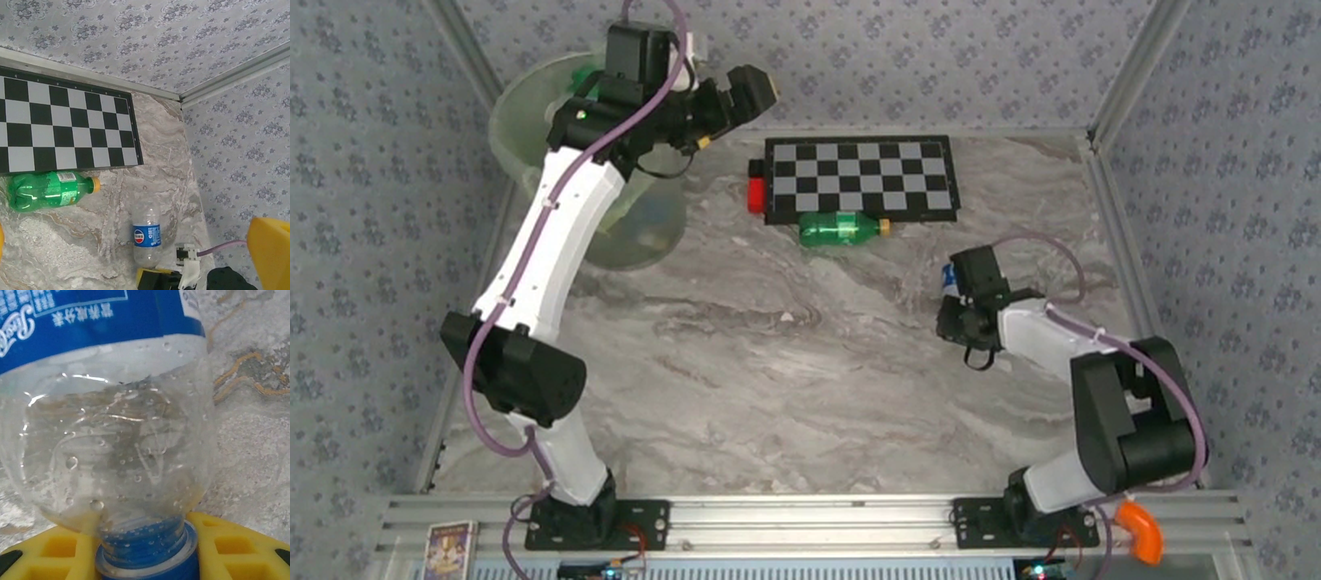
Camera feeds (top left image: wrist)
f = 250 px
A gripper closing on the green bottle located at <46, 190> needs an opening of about 5.6 centimetres.
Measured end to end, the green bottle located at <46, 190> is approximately 16.3 centimetres.
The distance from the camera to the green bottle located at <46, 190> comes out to 38.2 centimetres.
